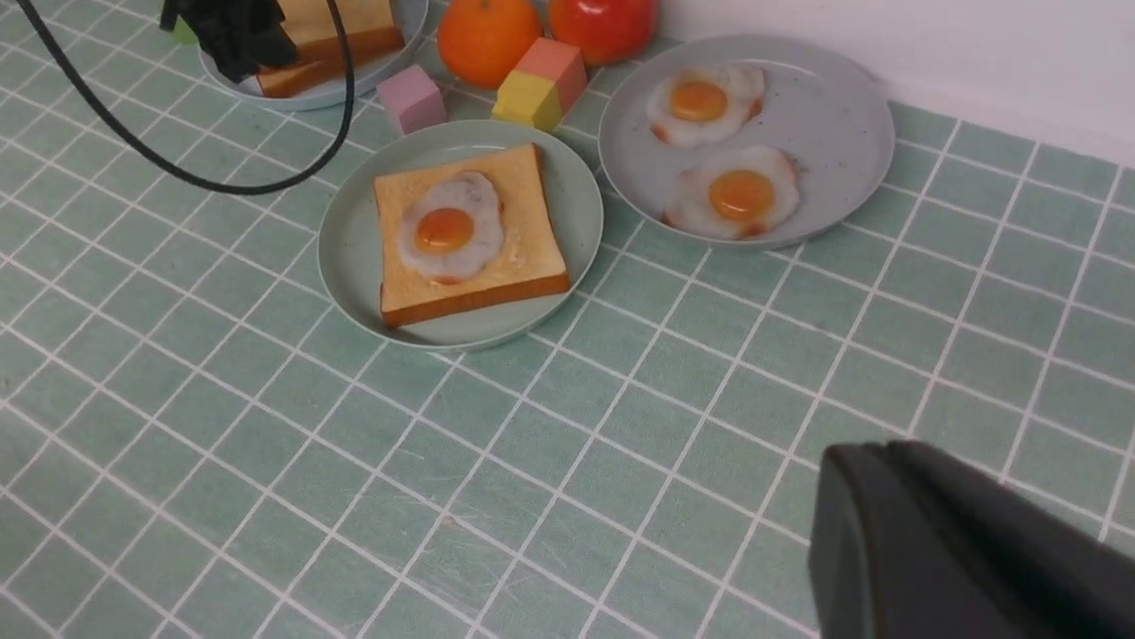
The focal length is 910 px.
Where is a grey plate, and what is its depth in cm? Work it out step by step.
Location: (825, 118)
Opposite edges: (599, 142), (893, 142)
Size in the image = 893 − 599 = 294 px
Physical size ≈ 18.6 cm
Depth = focal length × physical size / size in the image = 910 × 18.6 / 294 = 57.6 cm
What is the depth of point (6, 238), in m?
0.675
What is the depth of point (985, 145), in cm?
58.3
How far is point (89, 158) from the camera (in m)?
0.713
